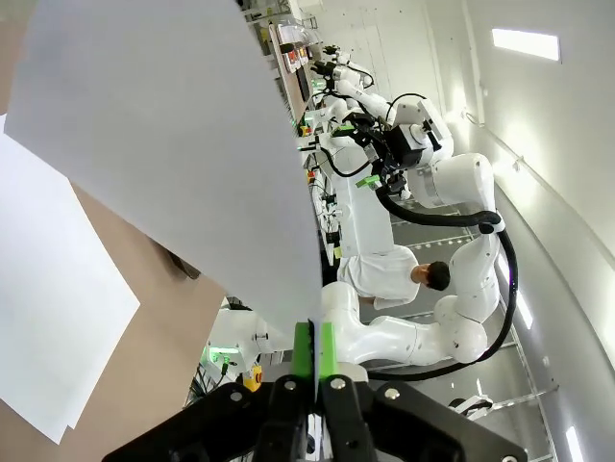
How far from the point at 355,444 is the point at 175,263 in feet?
1.71

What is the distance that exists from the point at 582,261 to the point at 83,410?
9.916 feet

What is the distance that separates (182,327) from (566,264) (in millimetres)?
2995

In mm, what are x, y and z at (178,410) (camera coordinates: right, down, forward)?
(-200, 278, 479)

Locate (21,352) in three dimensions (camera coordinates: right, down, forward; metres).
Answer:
(-0.280, 0.116, 0.246)

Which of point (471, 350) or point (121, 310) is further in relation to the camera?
point (471, 350)

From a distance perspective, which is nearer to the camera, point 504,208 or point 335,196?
point 335,196

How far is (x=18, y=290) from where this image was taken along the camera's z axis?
10.22 inches

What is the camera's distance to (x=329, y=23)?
3.74 m

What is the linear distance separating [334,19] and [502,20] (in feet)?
6.75

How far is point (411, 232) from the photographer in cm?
453.9

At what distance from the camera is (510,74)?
2.62 metres

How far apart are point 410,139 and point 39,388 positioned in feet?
2.09

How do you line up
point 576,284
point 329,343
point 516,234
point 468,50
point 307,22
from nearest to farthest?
point 329,343, point 576,284, point 516,234, point 468,50, point 307,22

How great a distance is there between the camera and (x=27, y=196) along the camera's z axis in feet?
0.93

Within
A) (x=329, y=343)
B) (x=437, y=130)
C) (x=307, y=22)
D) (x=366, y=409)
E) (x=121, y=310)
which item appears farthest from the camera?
(x=307, y=22)

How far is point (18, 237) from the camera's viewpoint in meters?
0.27

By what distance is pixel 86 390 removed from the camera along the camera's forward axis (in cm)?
31.7

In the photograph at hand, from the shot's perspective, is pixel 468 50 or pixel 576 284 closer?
pixel 576 284

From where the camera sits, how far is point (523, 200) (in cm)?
294.0

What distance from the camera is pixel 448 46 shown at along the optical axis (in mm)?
3609

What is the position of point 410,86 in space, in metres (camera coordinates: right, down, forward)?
(1.400, -1.955, 4.153)

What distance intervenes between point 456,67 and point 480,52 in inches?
29.04
